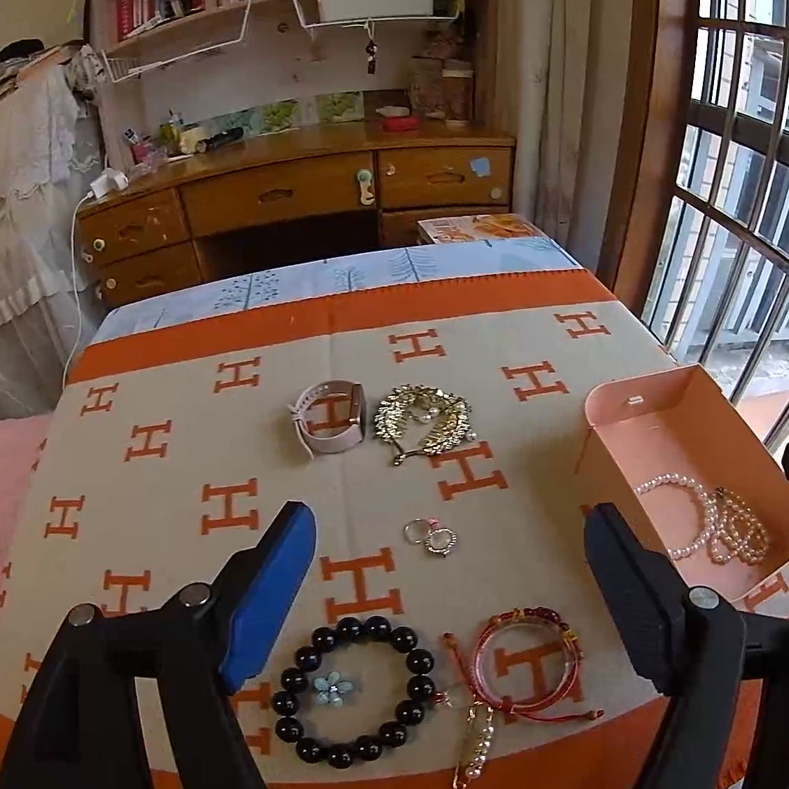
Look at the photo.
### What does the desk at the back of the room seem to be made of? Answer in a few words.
Brown wood

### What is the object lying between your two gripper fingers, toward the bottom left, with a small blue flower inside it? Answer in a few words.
A black bead bracelet

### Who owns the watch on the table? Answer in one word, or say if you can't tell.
Unknown

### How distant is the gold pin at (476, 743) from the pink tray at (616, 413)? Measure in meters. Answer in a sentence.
The distance is about 0.253 meters.

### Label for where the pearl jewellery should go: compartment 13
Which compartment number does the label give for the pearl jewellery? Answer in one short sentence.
The label says the pearl jewellery goes in compartment 13.

